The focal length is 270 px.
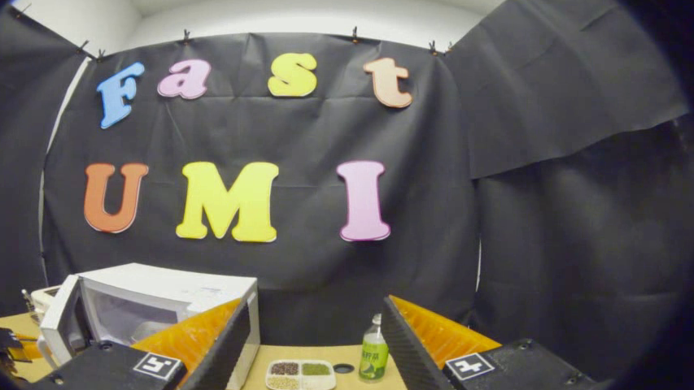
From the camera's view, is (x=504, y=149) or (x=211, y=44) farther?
(x=211, y=44)

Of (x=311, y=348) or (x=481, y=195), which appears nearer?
(x=311, y=348)

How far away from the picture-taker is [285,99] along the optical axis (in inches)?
39.12

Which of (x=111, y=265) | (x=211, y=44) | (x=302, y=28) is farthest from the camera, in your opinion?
(x=302, y=28)

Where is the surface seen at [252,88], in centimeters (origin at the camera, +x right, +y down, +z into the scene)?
(-38.3, -51.5, 98.4)

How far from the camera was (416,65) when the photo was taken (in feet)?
3.725

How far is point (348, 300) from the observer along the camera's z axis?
0.836 m

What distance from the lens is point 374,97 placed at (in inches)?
41.16

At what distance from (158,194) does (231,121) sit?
431 mm

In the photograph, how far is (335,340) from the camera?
0.793m

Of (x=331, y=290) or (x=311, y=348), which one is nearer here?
(x=311, y=348)

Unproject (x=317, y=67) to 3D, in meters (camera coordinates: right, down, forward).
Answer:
(-0.111, -0.647, 1.054)

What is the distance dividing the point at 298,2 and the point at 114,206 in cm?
182.2

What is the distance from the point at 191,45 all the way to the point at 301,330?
1.540m

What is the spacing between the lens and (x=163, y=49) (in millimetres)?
926

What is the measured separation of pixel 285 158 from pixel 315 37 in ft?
2.496

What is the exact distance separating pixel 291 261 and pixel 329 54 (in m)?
1.046

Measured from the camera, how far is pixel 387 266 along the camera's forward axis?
0.890 meters

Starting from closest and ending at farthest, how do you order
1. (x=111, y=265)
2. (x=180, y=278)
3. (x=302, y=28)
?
(x=180, y=278) < (x=111, y=265) < (x=302, y=28)

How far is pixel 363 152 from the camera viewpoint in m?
0.980

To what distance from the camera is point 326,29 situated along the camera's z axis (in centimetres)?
119.4

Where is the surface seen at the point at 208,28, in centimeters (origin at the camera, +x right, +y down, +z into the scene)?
(-77.0, -115.9, 111.4)

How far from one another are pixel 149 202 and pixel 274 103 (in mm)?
662
